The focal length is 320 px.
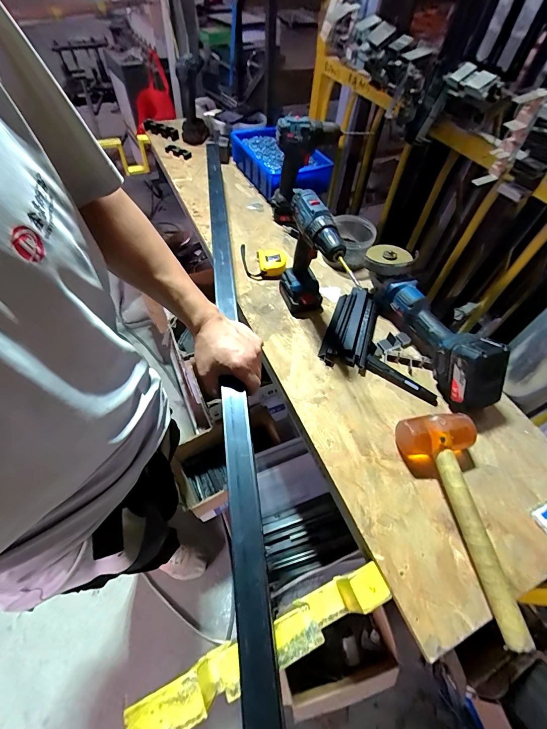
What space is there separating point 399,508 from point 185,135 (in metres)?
1.371

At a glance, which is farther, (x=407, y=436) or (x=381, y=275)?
(x=381, y=275)

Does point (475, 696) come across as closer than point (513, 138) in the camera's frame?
No

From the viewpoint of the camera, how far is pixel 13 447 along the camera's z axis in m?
0.207

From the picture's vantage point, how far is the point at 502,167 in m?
0.631

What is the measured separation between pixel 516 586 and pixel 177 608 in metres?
1.104

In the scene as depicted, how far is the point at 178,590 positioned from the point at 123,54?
9.649ft

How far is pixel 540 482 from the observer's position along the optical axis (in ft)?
1.634

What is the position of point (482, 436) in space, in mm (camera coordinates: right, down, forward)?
(356, 123, 541)

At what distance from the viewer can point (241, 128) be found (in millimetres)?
1094

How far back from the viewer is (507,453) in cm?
52.5

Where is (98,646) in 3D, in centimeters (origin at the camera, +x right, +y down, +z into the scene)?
(-57.6, 93.2, 104.7)

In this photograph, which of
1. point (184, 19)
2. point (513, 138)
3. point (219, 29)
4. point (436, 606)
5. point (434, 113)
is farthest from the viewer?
point (219, 29)

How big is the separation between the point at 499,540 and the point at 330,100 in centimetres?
146.8

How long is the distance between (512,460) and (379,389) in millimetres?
234

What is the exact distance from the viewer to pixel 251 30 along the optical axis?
5.654ft

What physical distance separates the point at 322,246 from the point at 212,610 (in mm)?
1241

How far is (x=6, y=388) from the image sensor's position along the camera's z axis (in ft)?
0.652

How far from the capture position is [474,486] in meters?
0.489

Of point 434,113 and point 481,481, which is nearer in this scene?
point 481,481

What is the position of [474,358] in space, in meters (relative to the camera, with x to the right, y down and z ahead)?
(0.312, -0.009, 0.494)

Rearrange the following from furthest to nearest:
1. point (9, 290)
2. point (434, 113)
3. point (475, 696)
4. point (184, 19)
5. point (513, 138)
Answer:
1. point (184, 19)
2. point (475, 696)
3. point (434, 113)
4. point (513, 138)
5. point (9, 290)

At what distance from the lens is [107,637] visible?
1.065 metres
